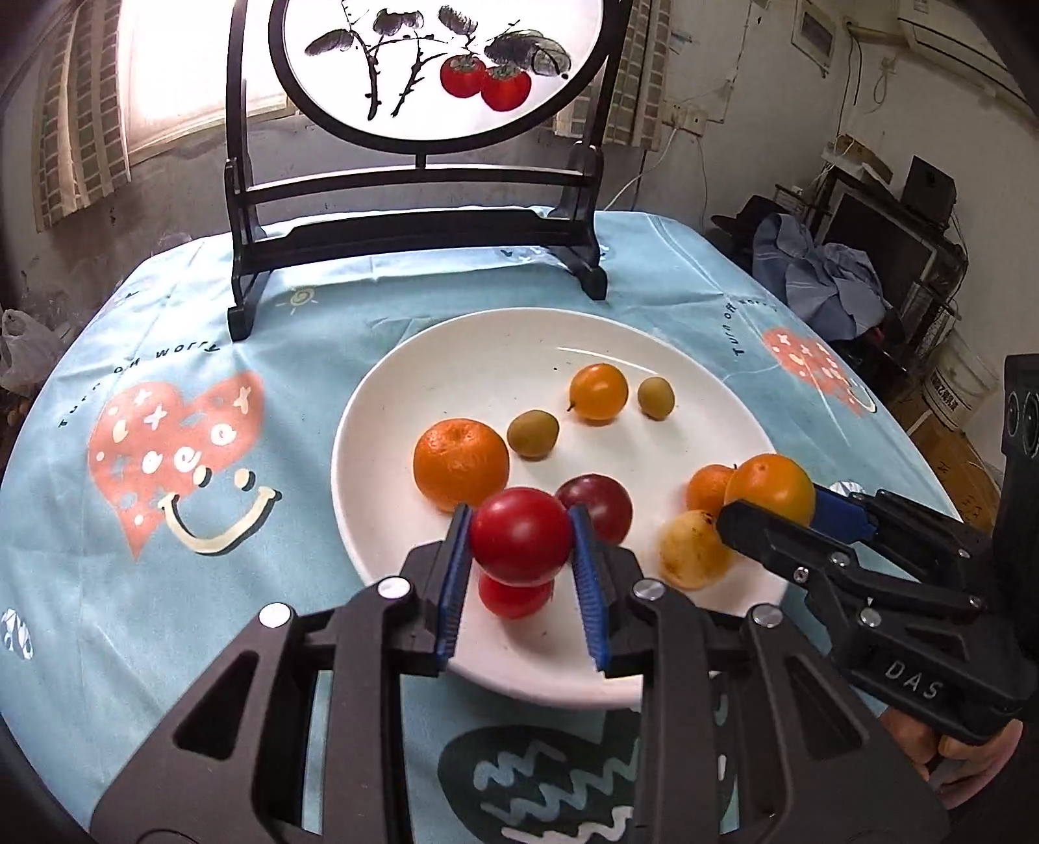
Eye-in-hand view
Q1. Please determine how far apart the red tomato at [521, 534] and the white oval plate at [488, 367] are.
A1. 17.7 cm

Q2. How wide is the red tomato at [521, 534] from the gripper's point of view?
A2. 2.9 cm

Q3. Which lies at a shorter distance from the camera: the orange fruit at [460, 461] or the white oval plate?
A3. the orange fruit

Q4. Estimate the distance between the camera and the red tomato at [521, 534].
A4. 10.3 cm

